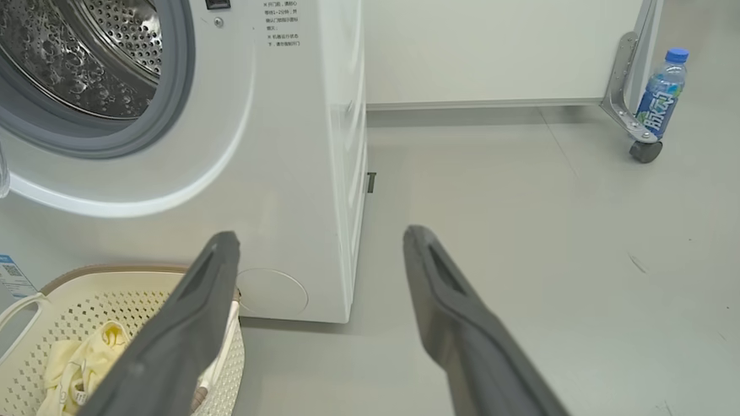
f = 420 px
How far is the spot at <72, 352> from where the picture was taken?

20.0 inches.

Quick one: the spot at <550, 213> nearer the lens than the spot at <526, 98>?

Yes.

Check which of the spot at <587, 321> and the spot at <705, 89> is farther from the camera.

The spot at <705, 89>.

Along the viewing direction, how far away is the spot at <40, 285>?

23.5 inches.

